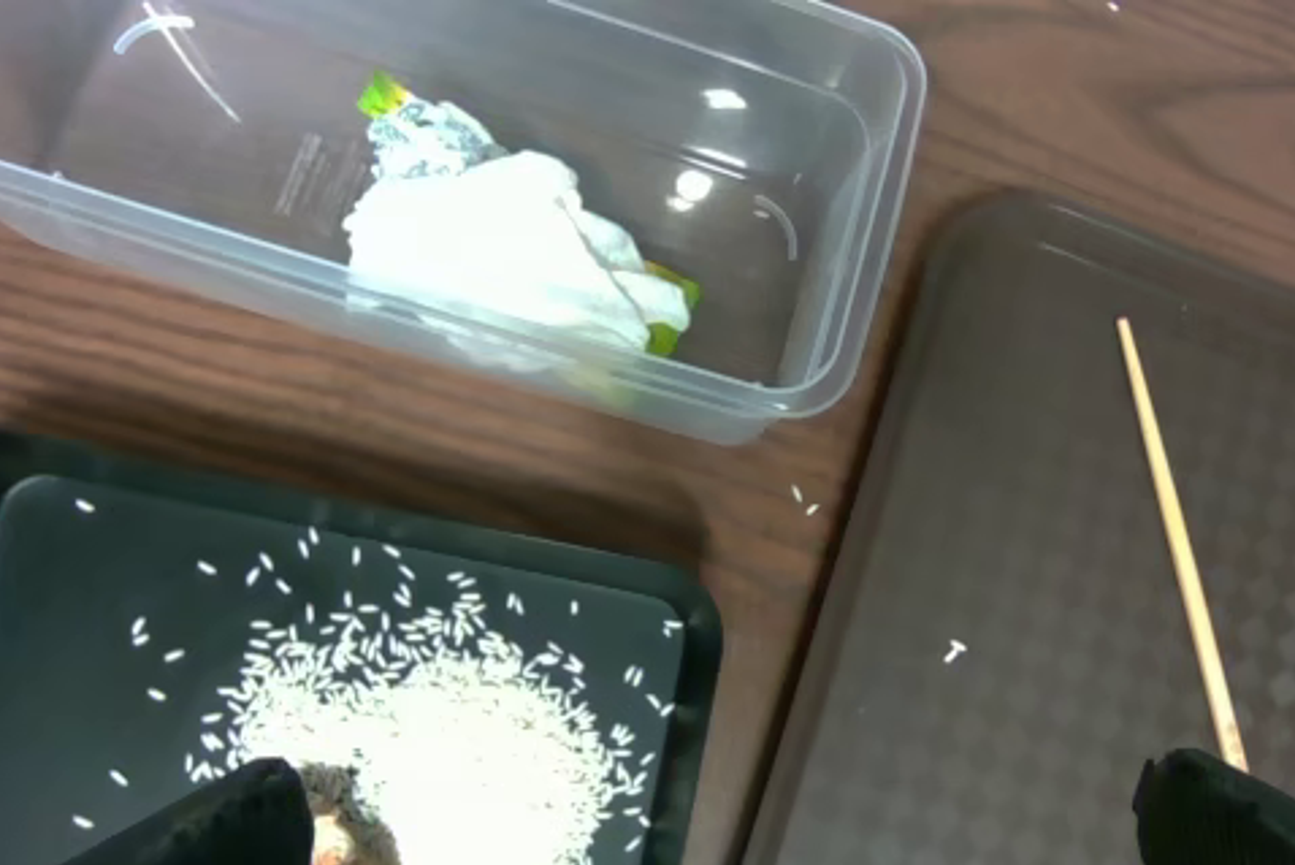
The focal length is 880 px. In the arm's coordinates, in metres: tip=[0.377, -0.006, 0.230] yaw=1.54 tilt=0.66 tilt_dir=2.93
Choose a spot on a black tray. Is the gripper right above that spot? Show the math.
Black tray: pixel (36, 540)
Going straight down, the gripper lands at: (633, 701)
Gap right in the image ≈ -0.214 m
Gap up in the image ≈ 0.053 m
Image right, in the arm's axes = (cos(yaw), sin(yaw)) = (cos(1.54), sin(1.54)) = (0.031, 1.000)
Image up, in the arm's axes = (-sin(yaw), cos(yaw)) = (-1.000, 0.031)
Move = gap right × image right + gap up × image up = -0.214 × (0.031, 1.000) + 0.053 × (-1.000, 0.031) = (-0.060, -0.212) m
Target = tip + move = (0.377, -0.006) + (-0.060, -0.212) = (0.317, -0.218) m
Length of the move = √((-0.060)² + (-0.212)²) = 0.220 m
Lined up (within 0.02 m)? 0.220 ≥ 0.02, so no
